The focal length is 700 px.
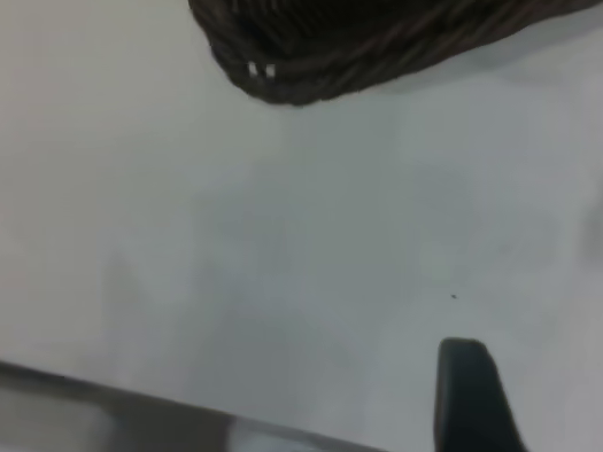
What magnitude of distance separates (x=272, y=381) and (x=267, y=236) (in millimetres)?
76

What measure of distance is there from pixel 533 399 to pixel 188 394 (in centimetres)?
18.6

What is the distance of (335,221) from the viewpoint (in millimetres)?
330

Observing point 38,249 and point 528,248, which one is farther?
point 38,249

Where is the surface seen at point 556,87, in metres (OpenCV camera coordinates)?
(0.100, -0.055, 0.274)

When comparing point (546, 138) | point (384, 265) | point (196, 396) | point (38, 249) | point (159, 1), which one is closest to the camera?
point (546, 138)

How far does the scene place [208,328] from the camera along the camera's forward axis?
1.234ft

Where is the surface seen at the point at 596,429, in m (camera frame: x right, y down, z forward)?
(0.122, 0.084, 0.290)

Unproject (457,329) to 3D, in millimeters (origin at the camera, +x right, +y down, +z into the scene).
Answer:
(69, 46, 311)

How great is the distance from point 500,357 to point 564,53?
0.426 ft

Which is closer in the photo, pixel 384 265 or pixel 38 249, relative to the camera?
pixel 384 265

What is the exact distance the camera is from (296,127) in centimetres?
33.0

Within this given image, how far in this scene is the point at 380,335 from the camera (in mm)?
329

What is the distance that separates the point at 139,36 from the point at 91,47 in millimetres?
33

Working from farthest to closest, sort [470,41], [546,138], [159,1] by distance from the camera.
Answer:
[159,1] → [546,138] → [470,41]

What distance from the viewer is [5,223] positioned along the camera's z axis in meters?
0.43

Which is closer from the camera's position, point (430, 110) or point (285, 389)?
point (430, 110)

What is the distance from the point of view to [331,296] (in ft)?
1.11

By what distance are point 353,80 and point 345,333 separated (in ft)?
0.52

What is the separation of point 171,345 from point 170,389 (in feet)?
0.09

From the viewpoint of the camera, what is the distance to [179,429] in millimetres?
399

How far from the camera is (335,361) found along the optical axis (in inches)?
13.52

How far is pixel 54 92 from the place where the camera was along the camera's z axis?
0.40 meters
